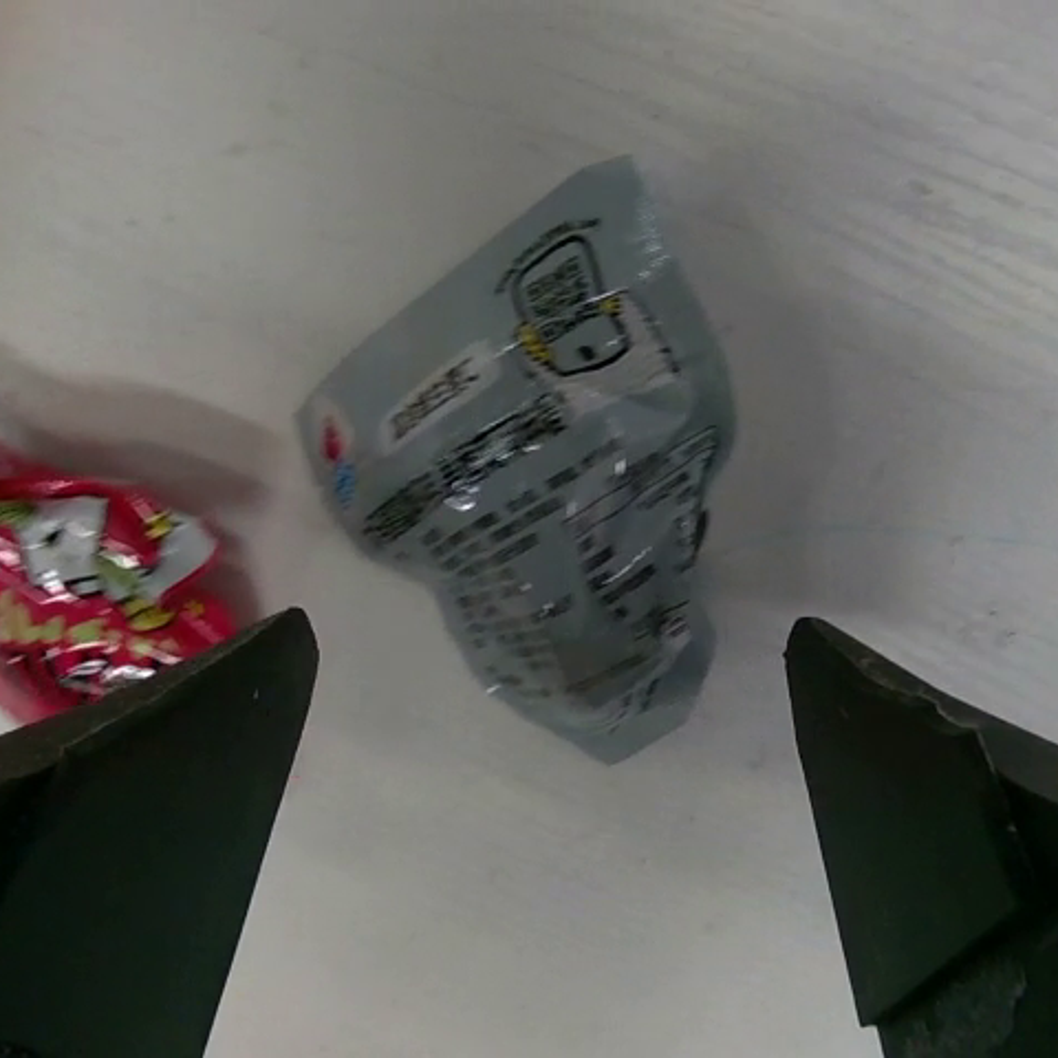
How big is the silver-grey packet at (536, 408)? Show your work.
Physical size ≈ 7.9 cm
Edge pixels: (437, 283), (708, 625)
Size in pixels = sqrt((708 - 437)^2 + (625 - 283)^2) = 436 px
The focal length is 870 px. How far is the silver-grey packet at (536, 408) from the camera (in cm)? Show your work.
Depth = focal length * physical size / size in pixels = 870 * 7.9 / 436 = 15.8 cm
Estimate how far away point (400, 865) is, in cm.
21.7
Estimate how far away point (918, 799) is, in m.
0.093
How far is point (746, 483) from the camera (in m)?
0.163
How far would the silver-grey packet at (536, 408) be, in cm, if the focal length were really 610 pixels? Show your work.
Depth = focal length * physical size / size in pixels = 610 * 7.9 / 436 = 11.1 cm
